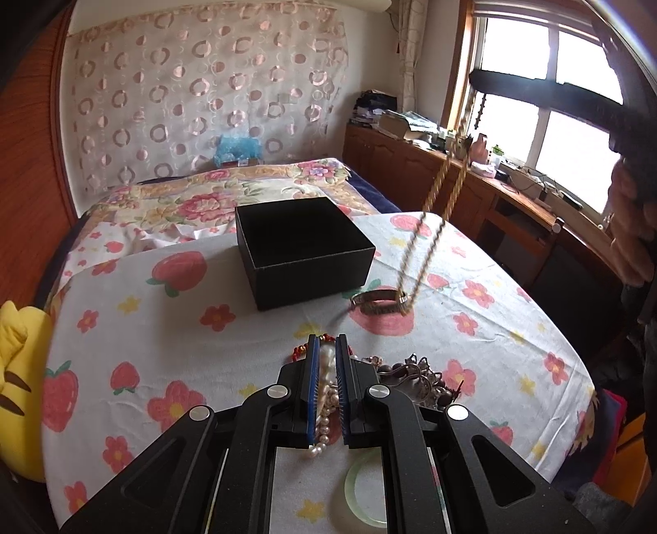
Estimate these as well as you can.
The camera is separated from point column 232, row 248 by 32.1 cm.
Comparing point column 153, row 166 with point column 290, row 293, the object at greater depth is point column 153, row 166.
The picture puts point column 242, row 134 at a depth of 171.4 cm.
